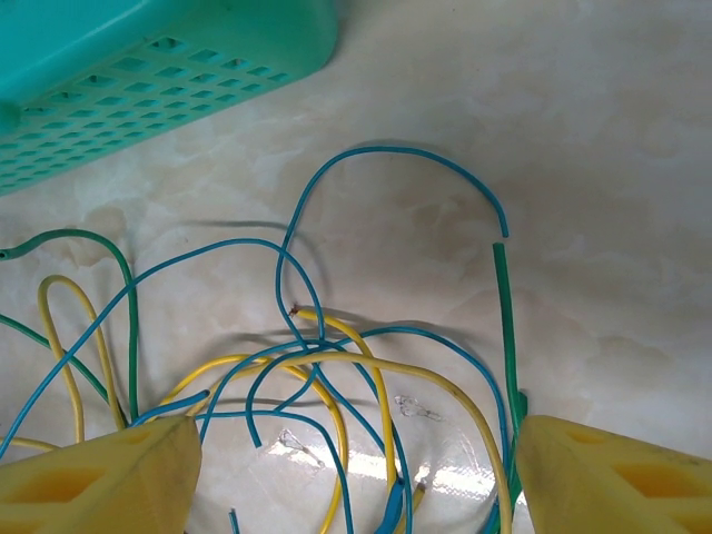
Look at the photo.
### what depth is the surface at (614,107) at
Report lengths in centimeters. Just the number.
12.8

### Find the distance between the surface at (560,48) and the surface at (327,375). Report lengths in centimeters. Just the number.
13.4

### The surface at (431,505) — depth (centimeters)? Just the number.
15.4

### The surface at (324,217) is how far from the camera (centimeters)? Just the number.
16.2

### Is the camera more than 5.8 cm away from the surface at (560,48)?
yes

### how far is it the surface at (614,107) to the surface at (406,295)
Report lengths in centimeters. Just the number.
8.6

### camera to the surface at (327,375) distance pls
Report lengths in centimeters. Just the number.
16.5

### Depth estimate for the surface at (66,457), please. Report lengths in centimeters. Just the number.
7.2

